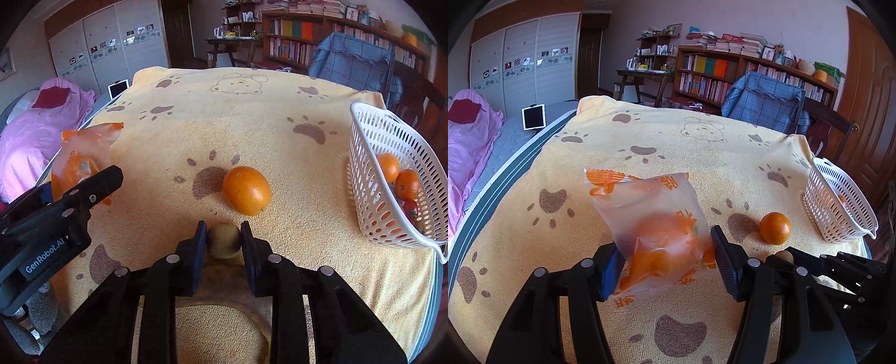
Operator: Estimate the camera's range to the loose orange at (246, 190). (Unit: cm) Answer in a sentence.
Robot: It's 12.6 centimetres away.
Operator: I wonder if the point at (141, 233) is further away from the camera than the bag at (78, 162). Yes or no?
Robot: Yes.
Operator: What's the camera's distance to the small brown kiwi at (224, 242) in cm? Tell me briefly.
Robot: 10.3 centimetres or so.
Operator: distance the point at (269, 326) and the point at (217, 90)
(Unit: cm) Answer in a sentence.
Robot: It comes to 34.7 centimetres.
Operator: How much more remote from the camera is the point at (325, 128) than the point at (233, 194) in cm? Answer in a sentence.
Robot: It's 7.5 centimetres deeper.
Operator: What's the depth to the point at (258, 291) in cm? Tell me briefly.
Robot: 6.2 centimetres, roughly.
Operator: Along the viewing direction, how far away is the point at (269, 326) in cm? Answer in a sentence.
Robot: I'd estimate 7.7 centimetres.
